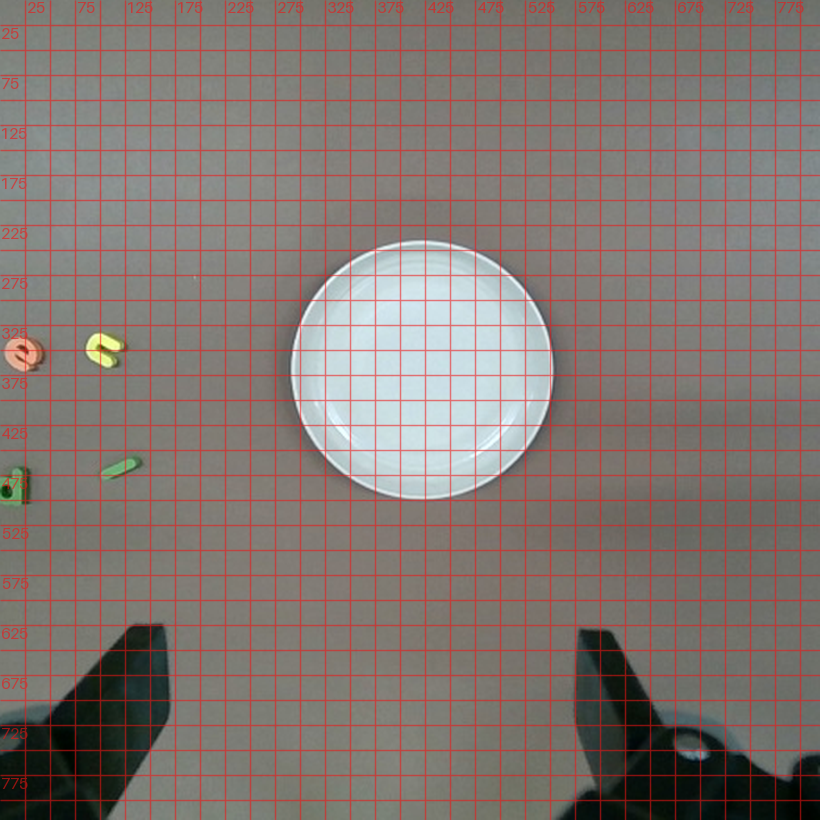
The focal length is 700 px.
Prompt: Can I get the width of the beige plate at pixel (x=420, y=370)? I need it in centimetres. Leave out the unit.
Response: 19.9

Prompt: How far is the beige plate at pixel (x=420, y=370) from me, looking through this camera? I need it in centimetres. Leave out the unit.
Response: 54.7

